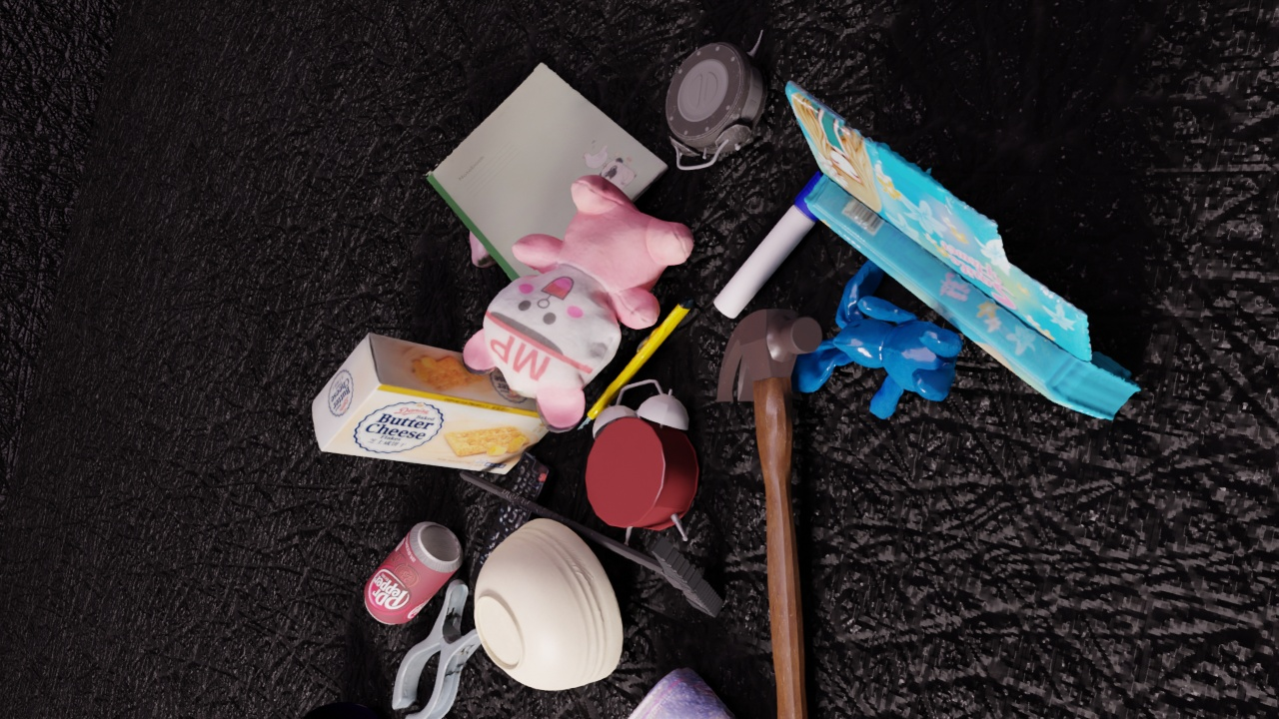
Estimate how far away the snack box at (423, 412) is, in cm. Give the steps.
Endpoints: (311, 403), (546, 432)
Real span ≈ 22.1 cm
Span in the image = sqrt((546 - 311)^2 + (432 - 403)^2) = 237 px
Focal length ≈ 920 px
Depth = focal length * real span / span in the image = 920 * 22.1 / 237 = 85.8 cm
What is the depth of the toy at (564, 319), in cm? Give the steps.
Endpoints: (687, 226), (542, 420)
Real span ≈ 21.3 cm
Span in the image = sqrt((687 - 542)^2 + (420 - 226)^2) = 242 px
Depth = focal length * real span / span in the image = 920 * 21.3 / 242 = 81.0 cm
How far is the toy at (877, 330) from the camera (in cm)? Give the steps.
Endpoints: (881, 269), (798, 392)
Real span ≈ 10.1 cm
Span in the image = sqrt((881 - 798)^2 + (392 - 269)^2) = 148 px
Depth = focal length * real span / span in the image = 920 * 10.1 / 148 = 62.8 cm
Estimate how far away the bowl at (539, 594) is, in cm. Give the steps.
Endpoints: (548, 519), (548, 690)
Real span ≈ 14.8 cm
Span in the image = 690 - 519 = 171 px
Depth = focal length * real span / span in the image = 920 * 14.8 / 171 = 79.6 cm
